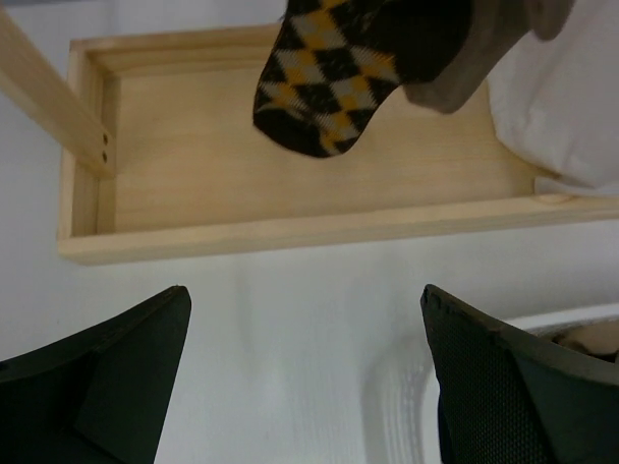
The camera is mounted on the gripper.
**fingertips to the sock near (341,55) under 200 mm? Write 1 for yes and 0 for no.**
1

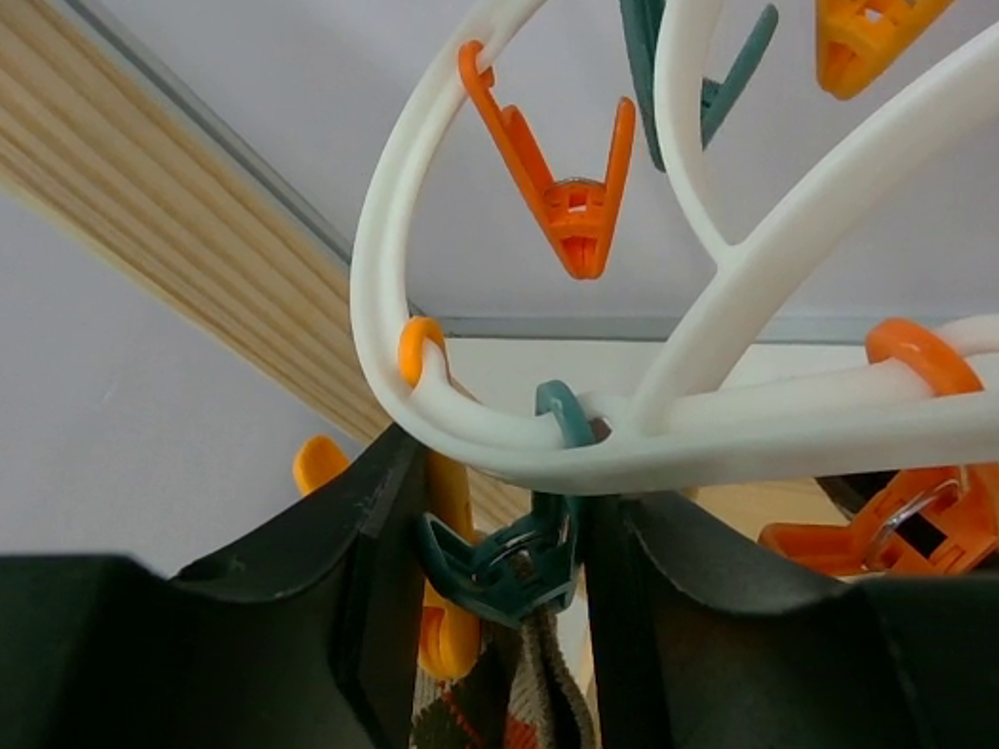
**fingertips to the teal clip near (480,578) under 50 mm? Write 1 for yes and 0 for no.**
1

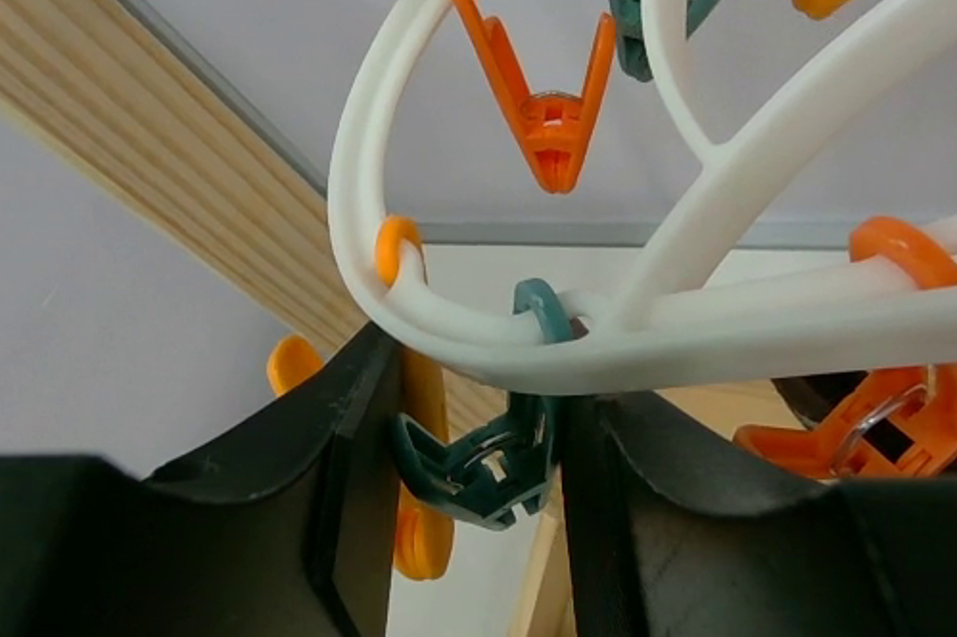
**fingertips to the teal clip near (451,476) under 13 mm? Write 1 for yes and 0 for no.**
0

